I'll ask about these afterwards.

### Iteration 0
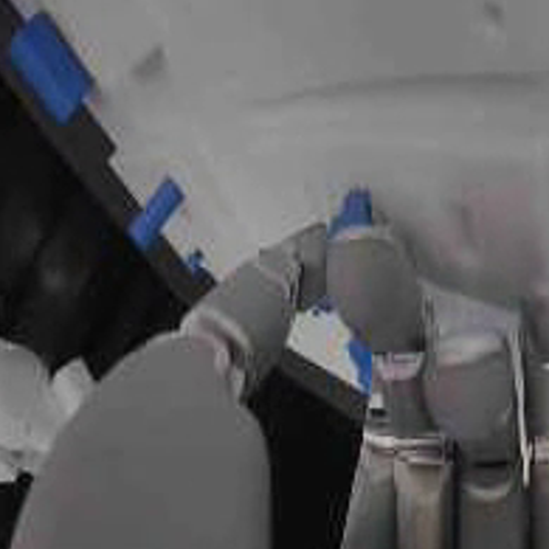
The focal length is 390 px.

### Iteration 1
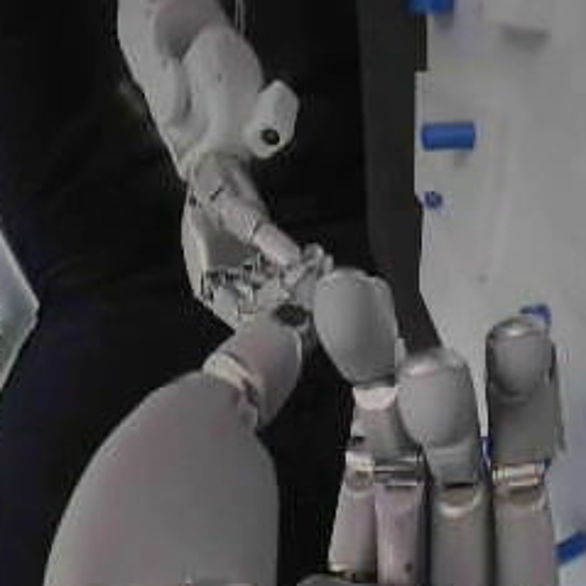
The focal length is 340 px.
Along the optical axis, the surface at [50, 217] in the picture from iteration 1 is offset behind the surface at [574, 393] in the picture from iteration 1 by one thousand ninety-one millimetres.
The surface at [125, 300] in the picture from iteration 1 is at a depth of one thousand three hundred three millimetres.
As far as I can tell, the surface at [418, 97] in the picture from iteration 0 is ninety-five millimetres from the camera.
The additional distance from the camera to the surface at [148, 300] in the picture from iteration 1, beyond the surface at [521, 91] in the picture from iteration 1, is one thousand one hundred five millimetres.
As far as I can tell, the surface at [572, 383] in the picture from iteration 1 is one hundred thirty-six millimetres from the camera.
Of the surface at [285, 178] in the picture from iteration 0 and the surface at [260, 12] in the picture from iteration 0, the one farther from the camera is the surface at [285, 178] in the picture from iteration 0.
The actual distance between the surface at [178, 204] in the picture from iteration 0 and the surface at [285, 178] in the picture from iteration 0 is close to one hundred two millimetres.
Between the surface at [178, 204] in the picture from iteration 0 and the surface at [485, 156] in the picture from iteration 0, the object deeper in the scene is the surface at [178, 204] in the picture from iteration 0.
